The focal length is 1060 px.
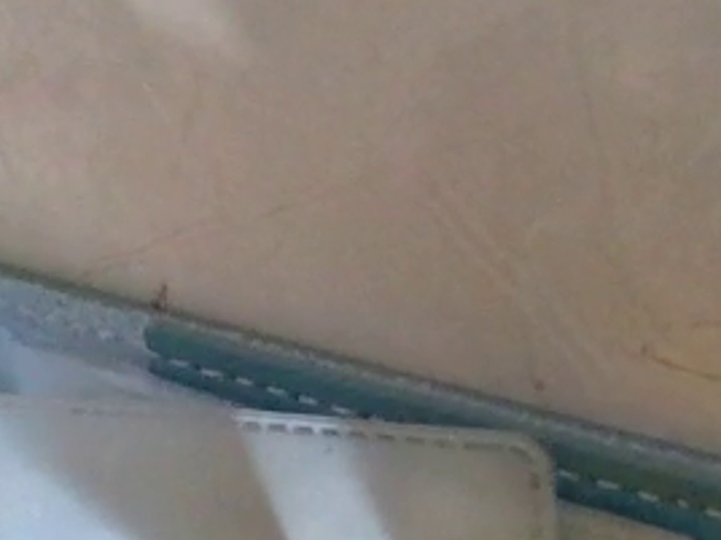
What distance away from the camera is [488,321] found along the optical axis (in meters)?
0.076

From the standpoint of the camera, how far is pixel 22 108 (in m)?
0.089

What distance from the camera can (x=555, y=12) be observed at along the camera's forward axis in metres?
0.065

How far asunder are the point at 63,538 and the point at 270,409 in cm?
2.8

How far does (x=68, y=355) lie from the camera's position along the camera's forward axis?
0.093 m

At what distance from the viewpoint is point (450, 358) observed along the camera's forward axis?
0.079 meters

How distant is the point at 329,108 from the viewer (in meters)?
0.075

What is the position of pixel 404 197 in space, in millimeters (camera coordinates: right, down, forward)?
(3, -5, 75)

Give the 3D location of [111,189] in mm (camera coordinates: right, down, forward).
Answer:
(-20, -6, 88)

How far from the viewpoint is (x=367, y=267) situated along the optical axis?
7.9 cm

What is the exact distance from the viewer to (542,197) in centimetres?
7.0

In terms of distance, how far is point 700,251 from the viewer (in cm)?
6.6

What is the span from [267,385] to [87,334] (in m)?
0.018

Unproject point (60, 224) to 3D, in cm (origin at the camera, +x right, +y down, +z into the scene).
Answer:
(-2.6, -0.4, 9.3)

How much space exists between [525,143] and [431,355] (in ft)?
0.062

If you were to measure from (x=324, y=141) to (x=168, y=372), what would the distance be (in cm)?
2.5
